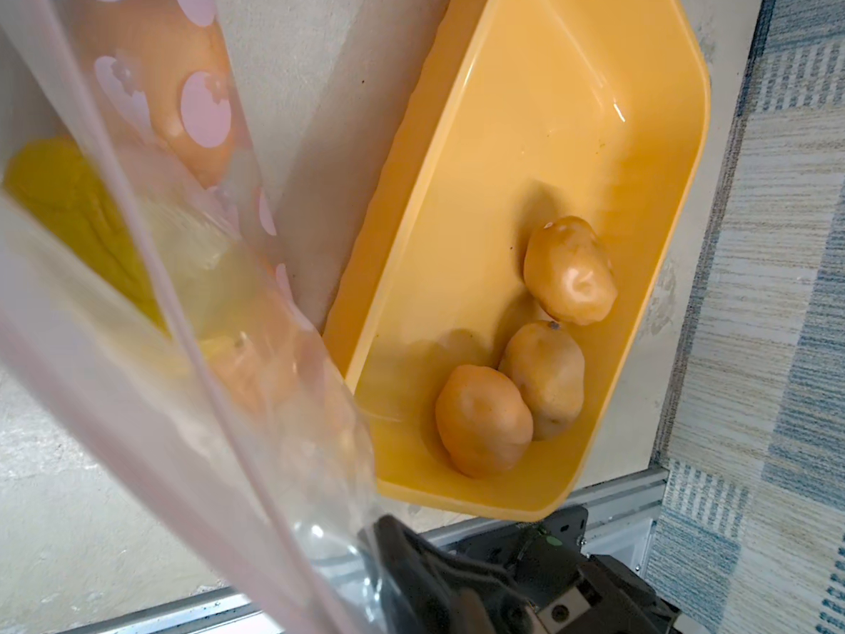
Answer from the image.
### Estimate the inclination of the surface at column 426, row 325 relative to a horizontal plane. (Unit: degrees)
1

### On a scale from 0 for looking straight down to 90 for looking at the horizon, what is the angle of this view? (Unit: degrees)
40

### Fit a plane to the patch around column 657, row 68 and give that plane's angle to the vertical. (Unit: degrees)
7

